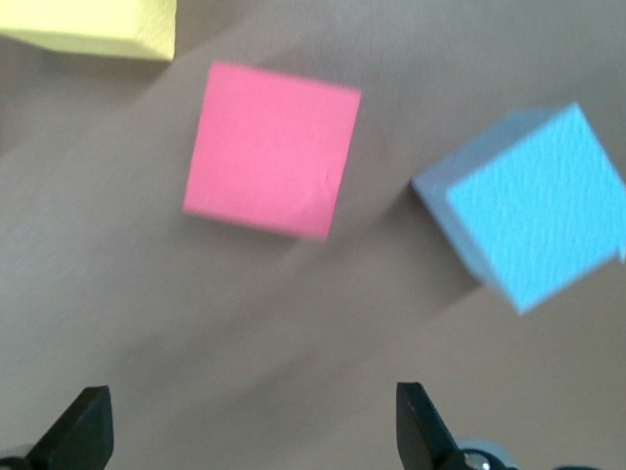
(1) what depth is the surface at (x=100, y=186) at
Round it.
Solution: About 0.25 meters.
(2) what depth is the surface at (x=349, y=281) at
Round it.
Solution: About 0.26 meters.
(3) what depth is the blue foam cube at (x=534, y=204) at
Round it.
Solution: About 0.19 meters.
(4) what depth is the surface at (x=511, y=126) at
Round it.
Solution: About 0.22 meters.
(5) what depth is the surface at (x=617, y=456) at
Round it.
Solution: About 0.29 meters.
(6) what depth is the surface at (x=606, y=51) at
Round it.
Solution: About 0.24 meters.
